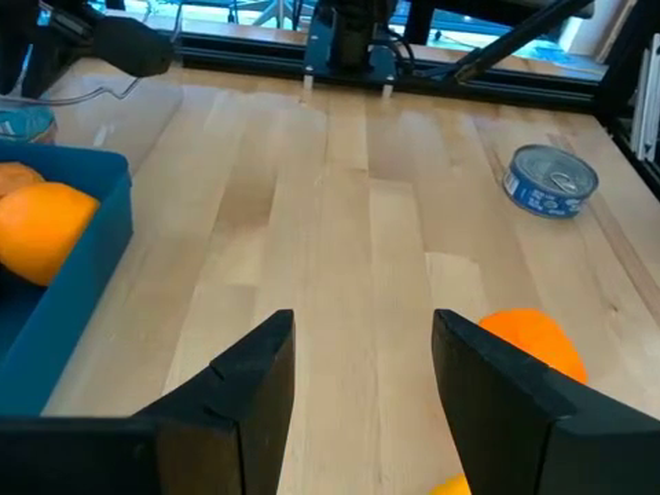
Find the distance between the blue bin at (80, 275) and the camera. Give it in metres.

0.285

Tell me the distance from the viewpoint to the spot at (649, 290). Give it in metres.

0.406

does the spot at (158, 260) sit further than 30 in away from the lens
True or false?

false

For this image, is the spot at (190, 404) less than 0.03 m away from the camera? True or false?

false

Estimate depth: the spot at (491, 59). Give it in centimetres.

60.0

